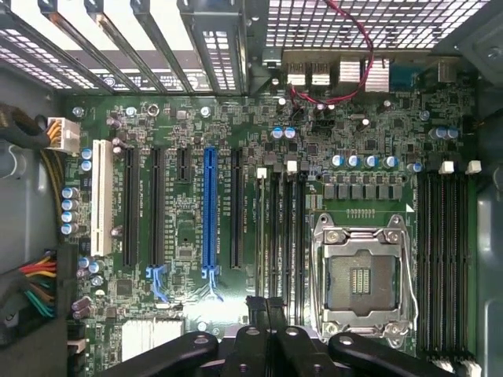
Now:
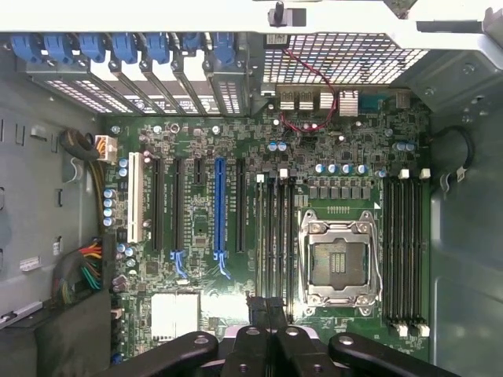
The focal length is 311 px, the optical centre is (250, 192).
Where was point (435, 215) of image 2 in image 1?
[484, 220]
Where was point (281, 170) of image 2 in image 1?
[289, 163]
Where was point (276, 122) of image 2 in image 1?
[282, 101]
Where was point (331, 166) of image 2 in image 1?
[352, 157]
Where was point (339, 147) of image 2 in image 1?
[361, 134]
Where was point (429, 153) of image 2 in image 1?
[476, 142]
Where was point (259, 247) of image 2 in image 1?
[261, 260]
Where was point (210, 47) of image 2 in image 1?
out of view
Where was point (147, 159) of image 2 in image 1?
[117, 149]
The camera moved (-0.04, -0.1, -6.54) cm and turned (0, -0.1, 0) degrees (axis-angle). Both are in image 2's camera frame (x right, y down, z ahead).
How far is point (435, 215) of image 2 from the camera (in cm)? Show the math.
Same point in image 1: (484, 220)
Lens distortion: small
Corrected for the turn = (484, 220) rotated by (0, 0.1, 0) degrees = (485, 220)
Disparity in x = 485 − 435 = 50 px
Pixels from centre = 485 − 250 = 235 px
Depth = (focal length × move right − pixels from centre × move ahead) / disparity = (311 × (-0.04) − 235 × (-6.54)) / 50 = (-12.44 − (-1536.9)) / 50 = 1524.46 / 50 = 30.5 cm
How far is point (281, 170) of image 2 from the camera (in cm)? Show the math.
Same point in image 1: (289, 163)
Lens distortion: small
Corrected for the turn = (289, 163) rotated by (0, 0.1, 0) degrees = (290, 163)
Disparity in x = 290 − 281 = 9 px, too small to triangulate
Depth by eye ≈ 28.8 cm
